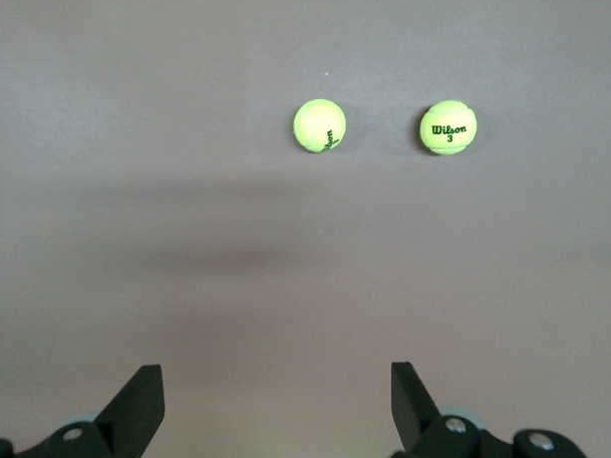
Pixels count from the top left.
> For this image, is the camera closer to point (448, 64) or not, when compared with point (547, 370)?
Yes
> Distance between point (124, 124) and point (448, 64) please
45.4 cm
> What is the distance between point (288, 185) and point (202, 10), measured point to point?
roughly 25.9 cm
> Depth of point (288, 185) from the viewer?
I'd say 55.8 cm.
> How far is point (581, 47) to point (265, 126)?
Around 42.9 cm.
> Point (202, 10): more than 130 cm from the lens or not?
No
> From this vantage point, how far off is point (124, 124)?
It's 54.5 cm away.
> What's the z-distance of point (581, 47) from the camera?
50.5 cm or so.
